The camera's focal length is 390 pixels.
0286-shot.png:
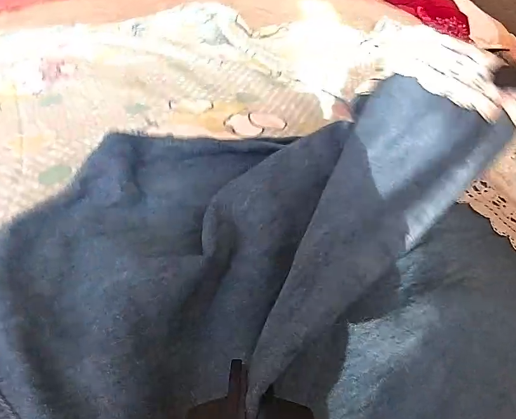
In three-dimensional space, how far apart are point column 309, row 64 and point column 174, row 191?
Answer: 27.2 cm
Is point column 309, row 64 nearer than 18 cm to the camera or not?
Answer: no
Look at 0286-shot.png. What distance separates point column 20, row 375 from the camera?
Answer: 11.2 cm
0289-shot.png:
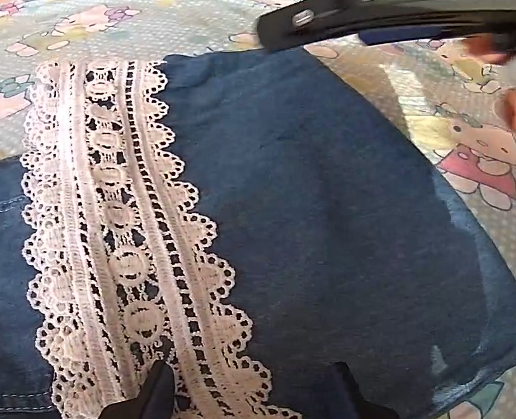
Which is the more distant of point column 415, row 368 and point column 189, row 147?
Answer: point column 189, row 147
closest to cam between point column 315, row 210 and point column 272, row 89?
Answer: point column 315, row 210
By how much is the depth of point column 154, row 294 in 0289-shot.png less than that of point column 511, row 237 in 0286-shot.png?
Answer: 10.3 cm
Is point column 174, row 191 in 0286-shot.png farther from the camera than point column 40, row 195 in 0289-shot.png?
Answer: yes
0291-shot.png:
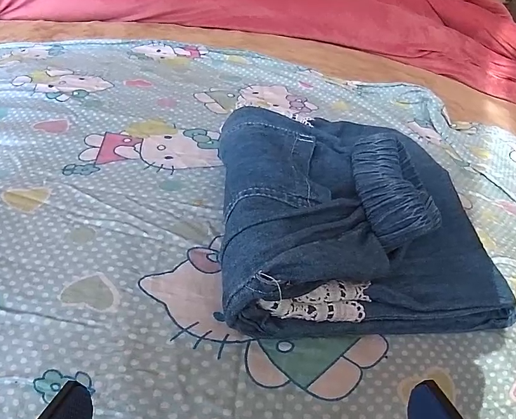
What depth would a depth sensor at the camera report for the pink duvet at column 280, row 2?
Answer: 70.0 cm
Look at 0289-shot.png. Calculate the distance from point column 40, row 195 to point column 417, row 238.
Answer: 15.8 cm
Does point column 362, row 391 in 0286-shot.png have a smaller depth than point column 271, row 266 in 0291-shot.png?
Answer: yes
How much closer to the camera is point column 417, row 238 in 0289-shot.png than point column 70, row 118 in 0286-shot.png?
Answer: 9.8 cm
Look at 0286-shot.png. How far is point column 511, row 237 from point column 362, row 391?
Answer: 17.2 cm
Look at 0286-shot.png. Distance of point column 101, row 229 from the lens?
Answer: 16.9 cm
